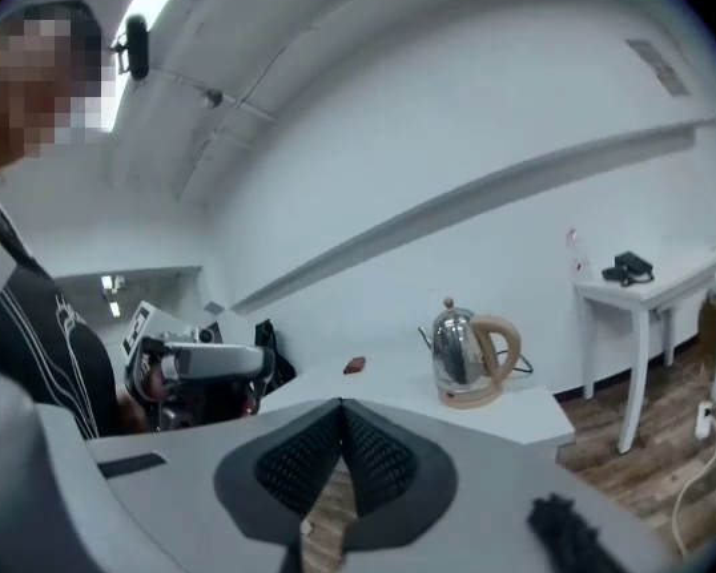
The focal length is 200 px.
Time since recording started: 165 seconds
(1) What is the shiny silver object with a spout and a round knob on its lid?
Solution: It is a metal kettle.
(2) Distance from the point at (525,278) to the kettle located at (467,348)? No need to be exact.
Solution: ~3 feet
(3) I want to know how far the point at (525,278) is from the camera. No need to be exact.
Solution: ~3 feet
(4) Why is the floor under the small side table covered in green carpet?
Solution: It isn't; the floor is brown wood-look planks.
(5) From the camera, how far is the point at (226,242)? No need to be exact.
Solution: ~7 feet
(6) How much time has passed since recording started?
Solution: 165 seconds have passed since recording started.
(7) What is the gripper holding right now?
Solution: Nothing, it's empty.
